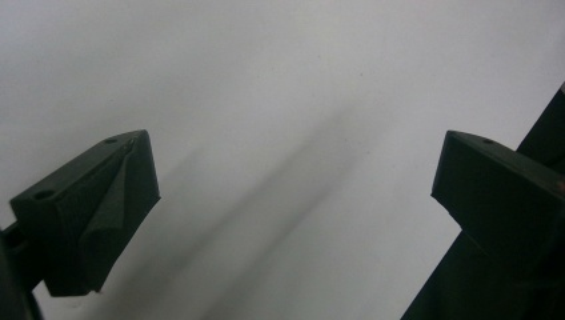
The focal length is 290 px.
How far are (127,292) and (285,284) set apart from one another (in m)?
0.06

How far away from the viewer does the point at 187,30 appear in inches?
4.62

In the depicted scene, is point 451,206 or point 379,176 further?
point 379,176

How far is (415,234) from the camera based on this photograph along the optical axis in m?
0.15

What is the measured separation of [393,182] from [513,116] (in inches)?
3.92

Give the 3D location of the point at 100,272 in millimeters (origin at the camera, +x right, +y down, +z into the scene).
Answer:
(-40, 25, 63)

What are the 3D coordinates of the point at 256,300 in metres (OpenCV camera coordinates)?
(-0.011, 0.059, 0.120)

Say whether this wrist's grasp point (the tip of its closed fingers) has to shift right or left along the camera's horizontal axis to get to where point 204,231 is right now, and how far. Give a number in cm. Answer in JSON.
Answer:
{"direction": "left", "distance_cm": 3.6}

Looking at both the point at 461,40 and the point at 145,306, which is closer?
the point at 145,306

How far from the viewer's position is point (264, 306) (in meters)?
0.12

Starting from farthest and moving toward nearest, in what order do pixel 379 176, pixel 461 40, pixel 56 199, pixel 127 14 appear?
pixel 461 40 → pixel 379 176 → pixel 127 14 → pixel 56 199

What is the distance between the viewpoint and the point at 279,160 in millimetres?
127

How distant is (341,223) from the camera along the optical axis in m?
0.14

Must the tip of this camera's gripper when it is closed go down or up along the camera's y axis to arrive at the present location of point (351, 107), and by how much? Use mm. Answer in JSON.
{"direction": "up", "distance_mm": 21}

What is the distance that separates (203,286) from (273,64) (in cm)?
9.7

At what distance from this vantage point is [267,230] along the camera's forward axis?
0.405 feet

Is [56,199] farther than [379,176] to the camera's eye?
No

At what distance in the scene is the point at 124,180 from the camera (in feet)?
0.23

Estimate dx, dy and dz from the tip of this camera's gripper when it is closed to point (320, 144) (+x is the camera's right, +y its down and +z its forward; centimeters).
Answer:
(1.3, -0.3, 2.6)

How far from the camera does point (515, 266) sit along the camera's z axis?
2.65 inches

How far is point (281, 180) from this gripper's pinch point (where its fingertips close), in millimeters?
24

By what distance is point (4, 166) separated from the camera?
0.315 ft

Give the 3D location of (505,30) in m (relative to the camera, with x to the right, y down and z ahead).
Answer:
(0.140, -0.082, 0.180)

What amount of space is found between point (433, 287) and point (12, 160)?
0.638 feet

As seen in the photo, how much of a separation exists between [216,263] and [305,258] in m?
0.04

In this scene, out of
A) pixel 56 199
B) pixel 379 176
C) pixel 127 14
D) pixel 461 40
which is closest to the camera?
pixel 56 199

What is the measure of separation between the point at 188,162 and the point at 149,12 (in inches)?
2.39
